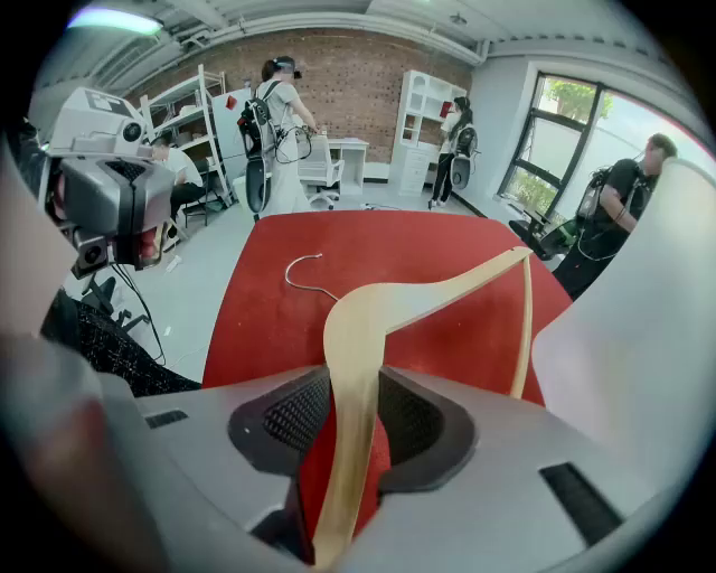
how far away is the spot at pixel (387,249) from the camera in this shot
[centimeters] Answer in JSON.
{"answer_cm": 24.4}
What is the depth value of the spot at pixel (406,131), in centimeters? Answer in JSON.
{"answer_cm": 222.1}
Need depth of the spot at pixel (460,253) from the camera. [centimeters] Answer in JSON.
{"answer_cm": 25.4}
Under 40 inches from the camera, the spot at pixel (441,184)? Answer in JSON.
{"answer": false}
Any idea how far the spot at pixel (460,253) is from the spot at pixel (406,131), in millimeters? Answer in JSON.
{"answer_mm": 3258}
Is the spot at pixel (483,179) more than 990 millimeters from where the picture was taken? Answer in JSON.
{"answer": true}
